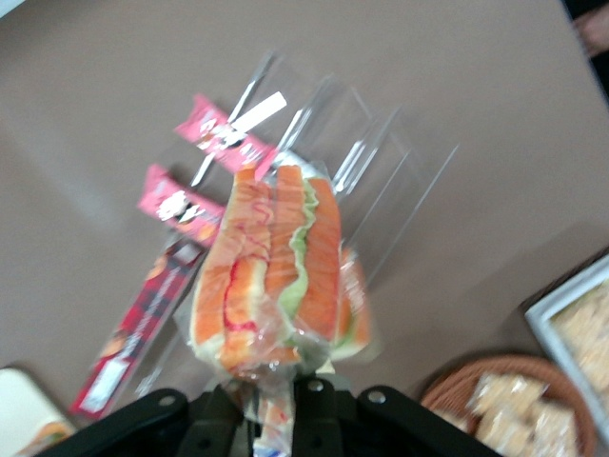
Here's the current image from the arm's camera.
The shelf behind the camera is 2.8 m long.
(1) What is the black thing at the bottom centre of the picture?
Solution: It is the robot's or hand-held gripper.
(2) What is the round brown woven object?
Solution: A wicker basket
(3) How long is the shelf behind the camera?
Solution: The shelf behind the camera is 2.8 m long.
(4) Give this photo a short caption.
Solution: Gripper holding a wrapped sandwich above a display
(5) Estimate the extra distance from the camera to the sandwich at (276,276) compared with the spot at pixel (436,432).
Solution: 3.7 centimeters
